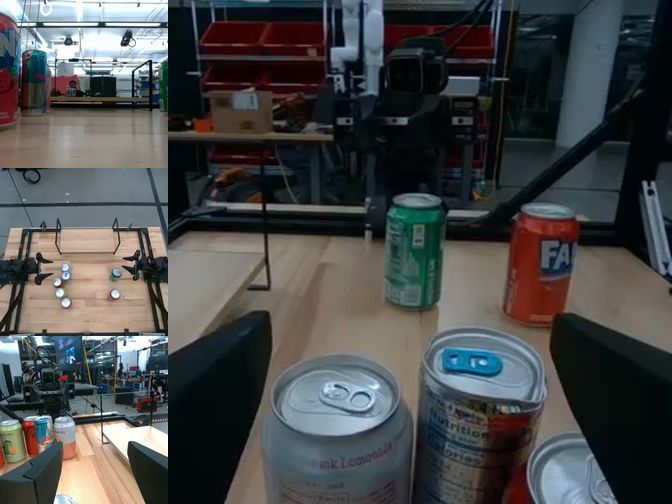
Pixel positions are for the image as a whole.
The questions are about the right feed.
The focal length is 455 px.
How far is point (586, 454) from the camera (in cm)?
18.8
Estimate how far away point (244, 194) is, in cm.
230.9
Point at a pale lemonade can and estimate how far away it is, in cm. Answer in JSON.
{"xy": [339, 437], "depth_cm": 17.2}
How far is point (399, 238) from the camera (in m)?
0.484
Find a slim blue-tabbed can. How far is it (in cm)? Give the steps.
Pixel: (480, 412)
Opposite edges: (419, 414), (538, 420)
Apparent span = √((538 − 419)² + (420 − 414)²) = 119 px
Actual span ≈ 4.8 cm
Depth = focal length × actual span / apparent span = 455 × 4.8 / 119 = 18.4 cm
